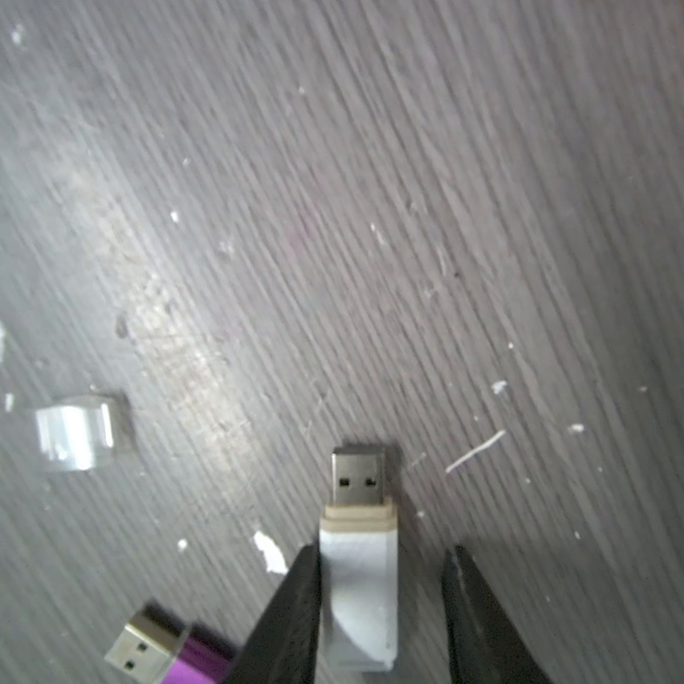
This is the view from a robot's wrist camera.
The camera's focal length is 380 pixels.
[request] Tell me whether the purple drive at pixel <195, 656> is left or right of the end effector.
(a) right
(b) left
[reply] (b)
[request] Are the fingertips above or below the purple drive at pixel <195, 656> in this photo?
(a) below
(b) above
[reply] (b)
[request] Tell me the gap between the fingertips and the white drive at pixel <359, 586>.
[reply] 0.5 in
